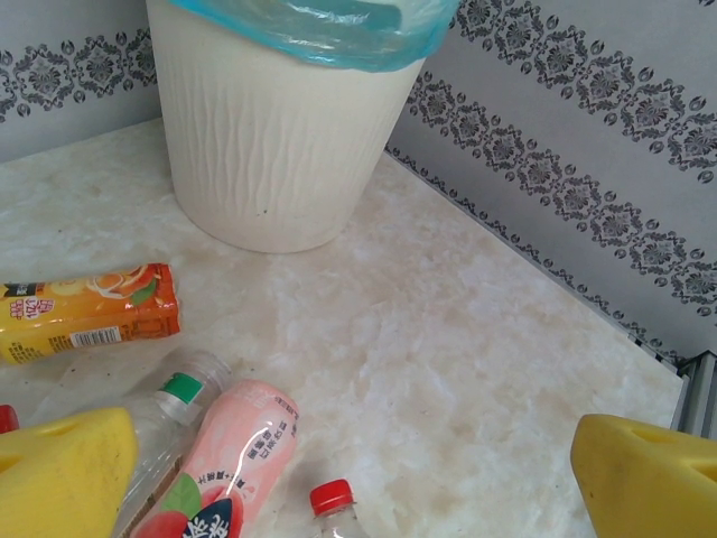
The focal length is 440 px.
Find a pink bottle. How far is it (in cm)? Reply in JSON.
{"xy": [244, 443], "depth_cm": 29.7}
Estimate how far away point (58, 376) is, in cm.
35.0
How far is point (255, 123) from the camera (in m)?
0.344
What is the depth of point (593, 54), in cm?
49.3
